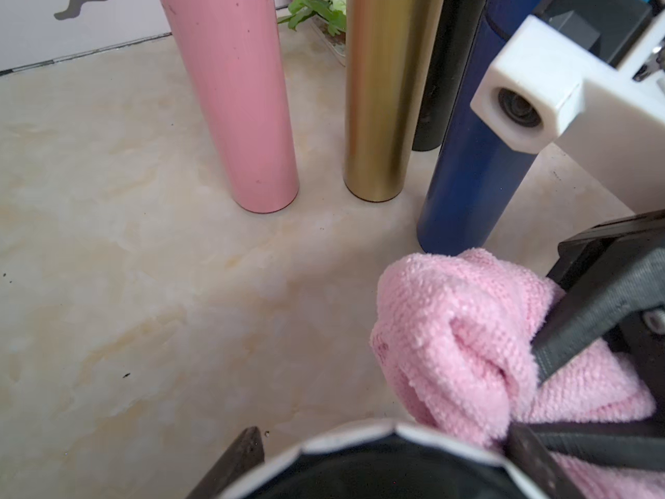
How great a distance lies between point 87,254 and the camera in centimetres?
32.6

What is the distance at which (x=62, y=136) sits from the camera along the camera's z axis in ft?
1.300

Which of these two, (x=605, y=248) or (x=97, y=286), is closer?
(x=605, y=248)

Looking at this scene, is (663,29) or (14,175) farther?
(14,175)

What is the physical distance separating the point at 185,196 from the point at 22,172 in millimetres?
151

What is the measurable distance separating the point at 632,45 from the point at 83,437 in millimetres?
351

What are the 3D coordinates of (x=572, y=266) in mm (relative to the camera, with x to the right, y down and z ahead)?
(87, 6, 115)

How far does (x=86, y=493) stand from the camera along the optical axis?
0.786 ft

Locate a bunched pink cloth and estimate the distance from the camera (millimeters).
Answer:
(457, 344), 83 millimeters

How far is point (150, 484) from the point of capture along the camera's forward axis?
0.241 metres

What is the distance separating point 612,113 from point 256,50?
197 millimetres

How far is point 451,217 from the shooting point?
0.268 metres

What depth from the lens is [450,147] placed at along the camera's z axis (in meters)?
0.231

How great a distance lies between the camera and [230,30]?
0.208m

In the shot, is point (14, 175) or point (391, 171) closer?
point (391, 171)

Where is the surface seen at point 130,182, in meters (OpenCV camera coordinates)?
(-0.191, -0.061, 0.367)

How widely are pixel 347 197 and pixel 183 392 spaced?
0.212 metres

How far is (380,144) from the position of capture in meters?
0.295
